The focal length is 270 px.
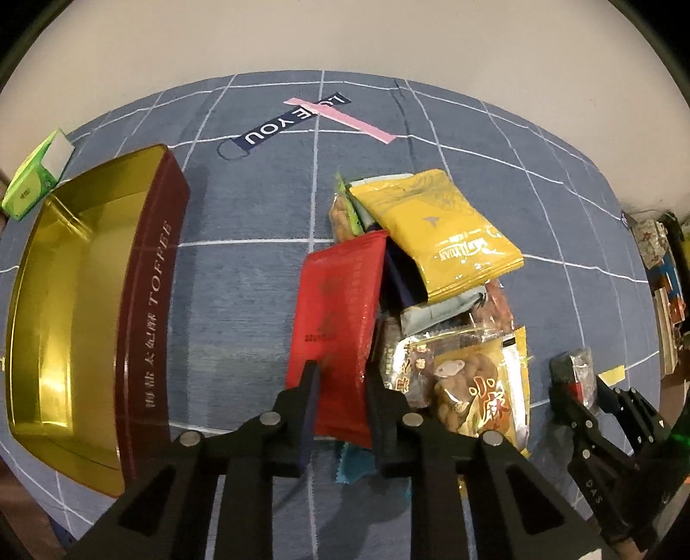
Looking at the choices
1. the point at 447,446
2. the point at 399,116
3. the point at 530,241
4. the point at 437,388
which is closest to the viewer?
the point at 447,446

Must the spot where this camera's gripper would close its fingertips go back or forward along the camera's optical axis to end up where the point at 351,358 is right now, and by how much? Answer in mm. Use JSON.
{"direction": "back", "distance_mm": 19}

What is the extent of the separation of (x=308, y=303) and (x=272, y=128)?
19.2 centimetres

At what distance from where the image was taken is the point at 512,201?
212 millimetres

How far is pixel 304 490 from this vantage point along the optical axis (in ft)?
0.407

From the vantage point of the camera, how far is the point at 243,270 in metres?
0.166

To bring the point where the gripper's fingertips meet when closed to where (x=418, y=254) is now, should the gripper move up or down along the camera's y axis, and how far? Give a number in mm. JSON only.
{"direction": "up", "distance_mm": 56}

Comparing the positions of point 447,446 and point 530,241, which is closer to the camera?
point 447,446

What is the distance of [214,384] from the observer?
0.141 meters

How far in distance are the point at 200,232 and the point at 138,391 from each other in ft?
0.393

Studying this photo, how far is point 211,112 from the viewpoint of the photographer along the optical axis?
0.222 metres

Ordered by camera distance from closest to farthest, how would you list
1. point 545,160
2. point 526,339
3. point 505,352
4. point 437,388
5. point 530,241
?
point 437,388
point 505,352
point 526,339
point 530,241
point 545,160

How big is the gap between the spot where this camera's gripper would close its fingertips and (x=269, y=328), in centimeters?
5.2

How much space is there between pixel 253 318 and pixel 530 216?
0.270 metres

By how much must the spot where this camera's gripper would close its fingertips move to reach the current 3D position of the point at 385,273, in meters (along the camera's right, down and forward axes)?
(0.025, -0.048, 0.017)

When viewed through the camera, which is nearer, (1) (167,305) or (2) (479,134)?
(1) (167,305)

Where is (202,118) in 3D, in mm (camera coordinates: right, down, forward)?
(-155, -202, 218)

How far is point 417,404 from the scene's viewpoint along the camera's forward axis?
12.5cm

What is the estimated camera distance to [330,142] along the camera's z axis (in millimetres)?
211

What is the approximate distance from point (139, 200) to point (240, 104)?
15.9 cm

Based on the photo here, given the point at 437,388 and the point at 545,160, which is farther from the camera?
the point at 545,160

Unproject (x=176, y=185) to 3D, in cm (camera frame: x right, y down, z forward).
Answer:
(-12.3, -8.4, 15.7)

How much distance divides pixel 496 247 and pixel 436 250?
4.0 centimetres

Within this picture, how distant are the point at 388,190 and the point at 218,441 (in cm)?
16.5

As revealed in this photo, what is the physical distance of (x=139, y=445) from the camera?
0.092 metres

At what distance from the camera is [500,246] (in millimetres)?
129

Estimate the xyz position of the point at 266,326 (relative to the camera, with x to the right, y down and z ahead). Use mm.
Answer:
(-45, 18, 155)
